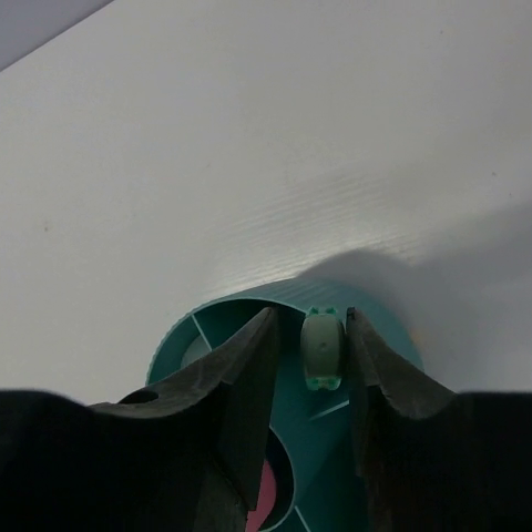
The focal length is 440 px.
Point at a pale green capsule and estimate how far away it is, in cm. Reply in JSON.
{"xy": [321, 348], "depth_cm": 13.2}
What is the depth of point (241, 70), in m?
0.301
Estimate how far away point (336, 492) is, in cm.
23.4
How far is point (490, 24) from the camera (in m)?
0.242
